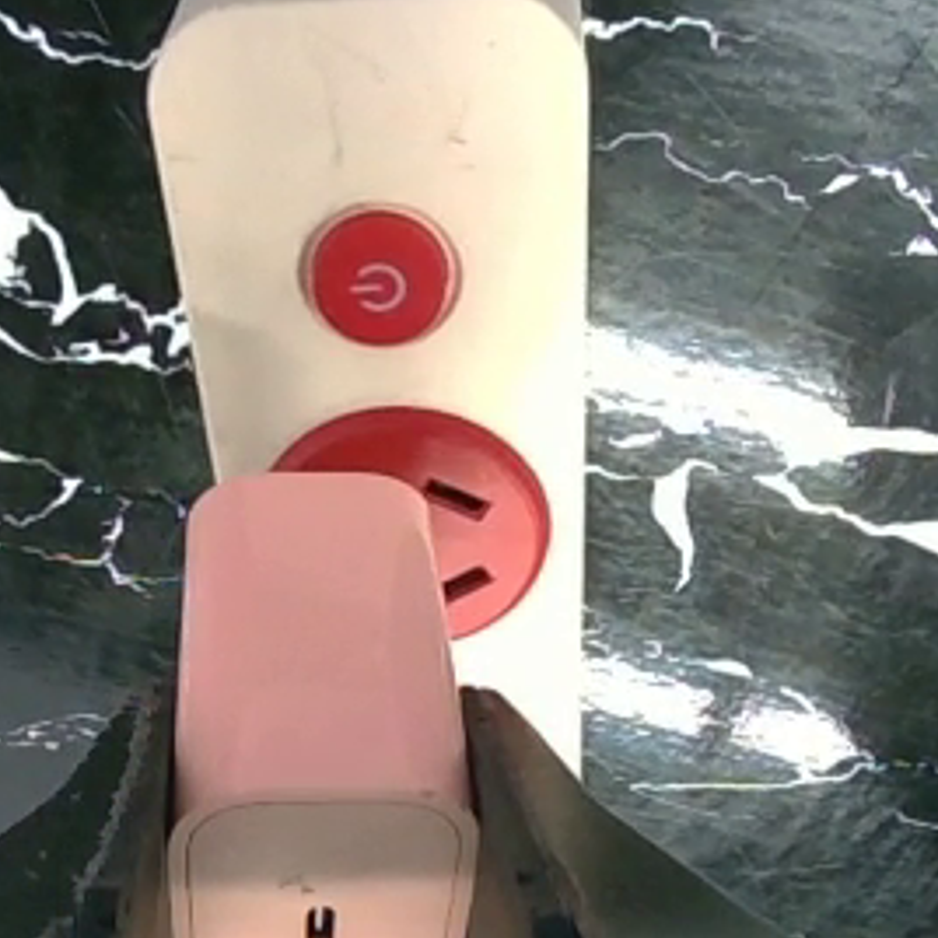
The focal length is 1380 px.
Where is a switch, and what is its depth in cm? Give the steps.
Position in the image: (379, 264)
Edge pixels: (306, 276), (456, 276)
Span in pixels = 456 - 306 = 150 px
Physical span ≈ 1.7 cm
Depth = focal length * physical span / span in pixels = 1380 * 1.7 / 150 = 15.6 cm
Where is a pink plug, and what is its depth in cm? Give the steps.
Position in the image: (323, 831)
Edge pixels: (176, 756), (463, 756)
Span in pixels = 463 - 176 = 287 px
Physical span ≈ 2.6 cm
Depth = focal length * physical span / span in pixels = 1380 * 2.6 / 287 = 12.5 cm
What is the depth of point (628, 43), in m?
0.162
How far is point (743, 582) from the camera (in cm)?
20.8
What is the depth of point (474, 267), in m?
0.150
